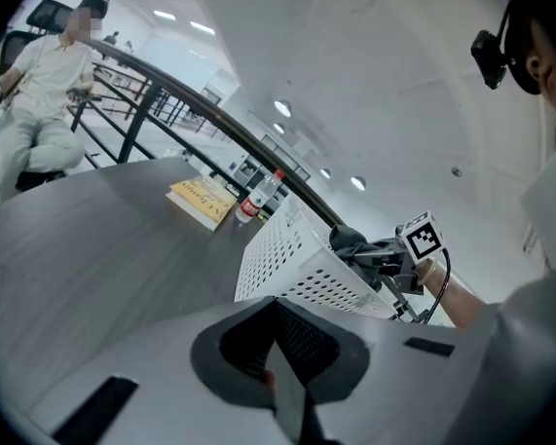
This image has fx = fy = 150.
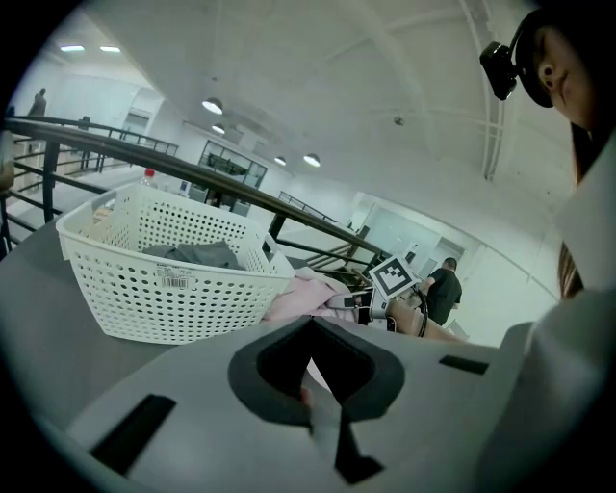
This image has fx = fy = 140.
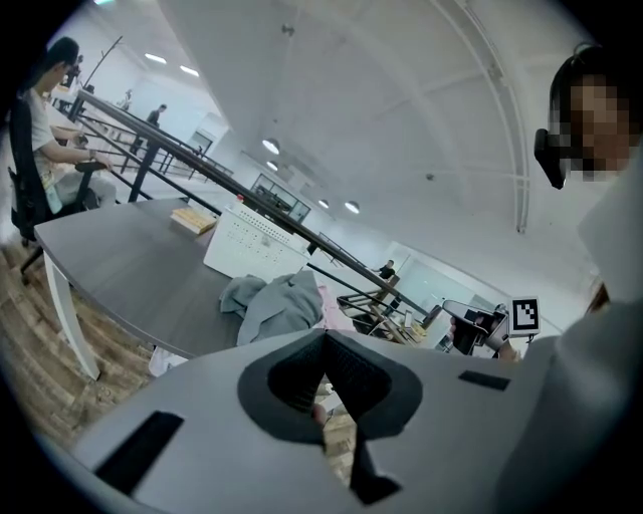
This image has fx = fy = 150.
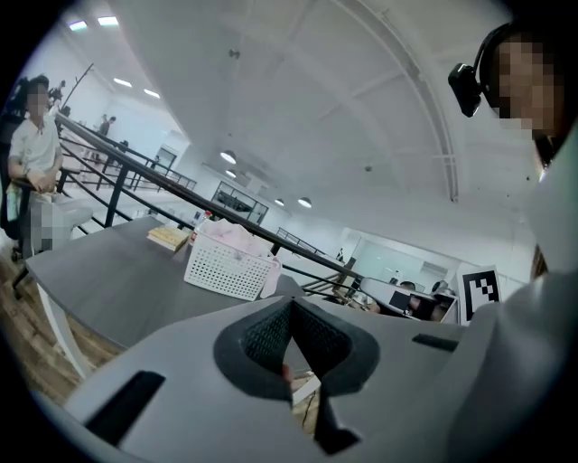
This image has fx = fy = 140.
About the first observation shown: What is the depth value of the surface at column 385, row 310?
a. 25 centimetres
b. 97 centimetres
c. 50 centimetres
a. 25 centimetres
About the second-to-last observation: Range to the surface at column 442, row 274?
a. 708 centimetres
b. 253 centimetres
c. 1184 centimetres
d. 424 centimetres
d. 424 centimetres
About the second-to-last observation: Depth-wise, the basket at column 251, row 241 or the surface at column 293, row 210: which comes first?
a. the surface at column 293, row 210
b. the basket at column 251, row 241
b. the basket at column 251, row 241
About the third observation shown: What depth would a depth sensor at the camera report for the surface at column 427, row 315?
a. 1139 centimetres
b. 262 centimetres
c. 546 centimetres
b. 262 centimetres
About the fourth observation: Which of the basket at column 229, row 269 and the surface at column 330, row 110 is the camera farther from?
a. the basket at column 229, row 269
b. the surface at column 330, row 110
b. the surface at column 330, row 110
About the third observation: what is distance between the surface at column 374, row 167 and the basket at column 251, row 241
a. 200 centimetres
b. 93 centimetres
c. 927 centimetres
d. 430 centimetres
d. 430 centimetres
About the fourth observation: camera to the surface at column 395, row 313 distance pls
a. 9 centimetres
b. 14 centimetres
b. 14 centimetres
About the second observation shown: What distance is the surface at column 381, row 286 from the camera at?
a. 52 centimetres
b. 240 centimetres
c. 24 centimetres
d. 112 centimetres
c. 24 centimetres
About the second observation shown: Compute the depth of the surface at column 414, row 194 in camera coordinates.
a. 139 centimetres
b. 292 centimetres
b. 292 centimetres
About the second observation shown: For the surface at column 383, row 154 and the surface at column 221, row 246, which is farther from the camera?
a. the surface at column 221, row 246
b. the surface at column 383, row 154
b. the surface at column 383, row 154
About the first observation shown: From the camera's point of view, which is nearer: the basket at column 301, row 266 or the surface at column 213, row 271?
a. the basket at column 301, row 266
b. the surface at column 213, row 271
a. the basket at column 301, row 266
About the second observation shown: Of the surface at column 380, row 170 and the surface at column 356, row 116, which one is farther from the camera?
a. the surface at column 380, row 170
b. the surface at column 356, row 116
a. the surface at column 380, row 170
